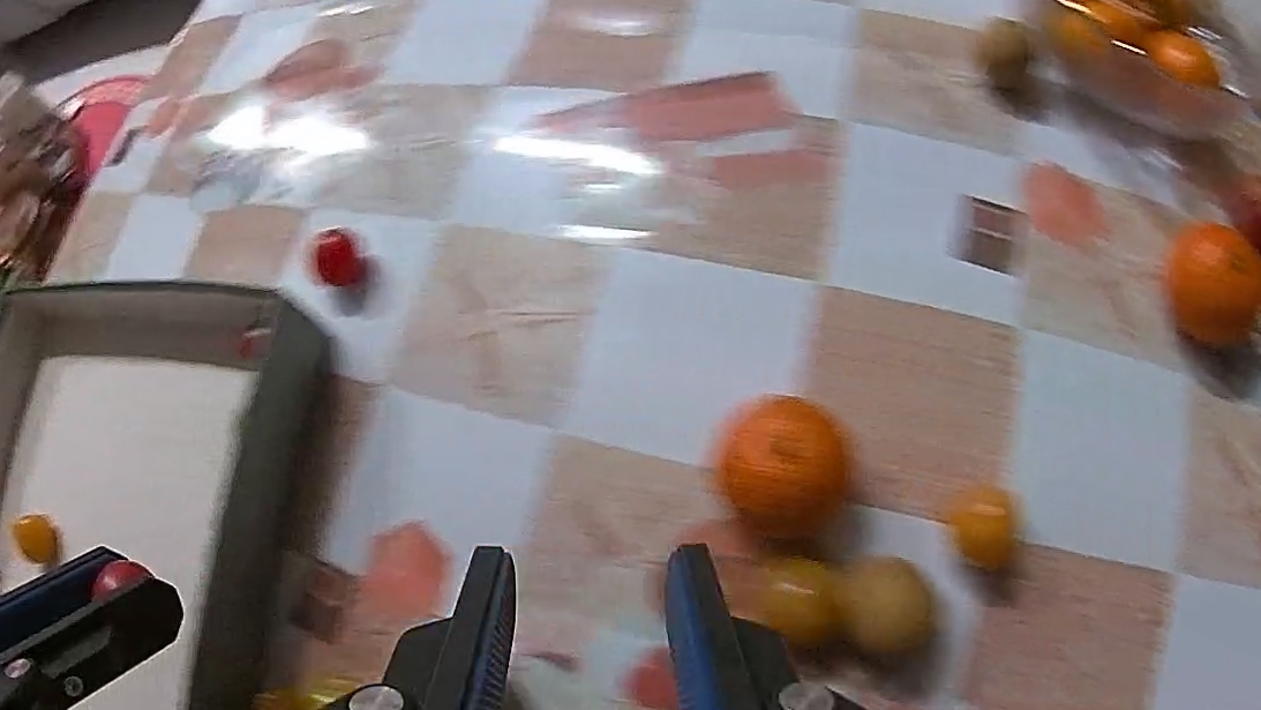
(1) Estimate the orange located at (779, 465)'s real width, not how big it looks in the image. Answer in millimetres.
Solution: Roughly 33mm.
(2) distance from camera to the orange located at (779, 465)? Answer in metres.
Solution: Around 0.165m.
